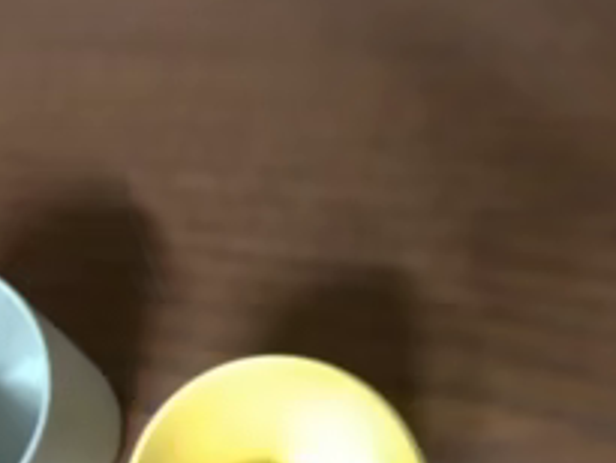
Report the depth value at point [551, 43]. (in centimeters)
Close to 34.3cm.
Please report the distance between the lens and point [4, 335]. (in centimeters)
The camera is 30.7cm from point [4, 335].
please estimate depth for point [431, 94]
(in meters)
I'd estimate 0.346m.
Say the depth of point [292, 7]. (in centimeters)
Its depth is about 36.6cm.
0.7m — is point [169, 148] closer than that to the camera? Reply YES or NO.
YES.
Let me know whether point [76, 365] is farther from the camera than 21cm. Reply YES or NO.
YES.
